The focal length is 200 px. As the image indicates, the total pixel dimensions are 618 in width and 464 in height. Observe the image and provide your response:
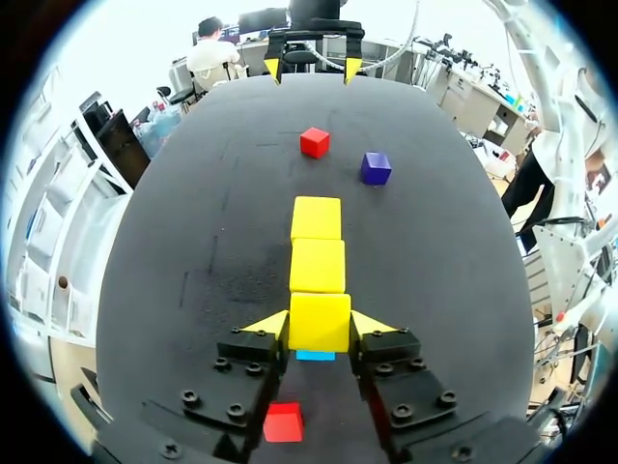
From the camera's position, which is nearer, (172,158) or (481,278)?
(481,278)

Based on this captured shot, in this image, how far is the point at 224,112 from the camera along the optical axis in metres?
0.358

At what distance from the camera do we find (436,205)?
0.250m

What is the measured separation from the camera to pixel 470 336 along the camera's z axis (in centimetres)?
16.7

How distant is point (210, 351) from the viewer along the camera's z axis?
0.159 metres

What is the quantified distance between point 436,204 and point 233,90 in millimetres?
573

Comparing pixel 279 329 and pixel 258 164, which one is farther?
pixel 258 164

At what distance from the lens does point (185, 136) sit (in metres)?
0.320

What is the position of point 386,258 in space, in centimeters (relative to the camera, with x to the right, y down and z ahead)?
(7.4, 2.4, 21.2)

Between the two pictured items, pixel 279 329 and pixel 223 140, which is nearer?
pixel 279 329

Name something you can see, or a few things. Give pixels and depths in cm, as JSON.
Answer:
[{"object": "end yellow cube", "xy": [319, 322], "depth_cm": 9.2}]

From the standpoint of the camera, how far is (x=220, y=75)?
124.1 cm

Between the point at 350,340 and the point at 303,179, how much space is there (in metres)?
0.214

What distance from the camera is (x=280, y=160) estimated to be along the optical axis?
27.7 centimetres

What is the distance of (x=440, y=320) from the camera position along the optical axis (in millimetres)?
179

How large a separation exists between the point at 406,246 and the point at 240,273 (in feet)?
0.608

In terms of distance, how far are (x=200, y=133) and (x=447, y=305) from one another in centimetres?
49.5

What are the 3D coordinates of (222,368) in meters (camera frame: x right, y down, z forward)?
(-0.037, 0.051, 0.060)
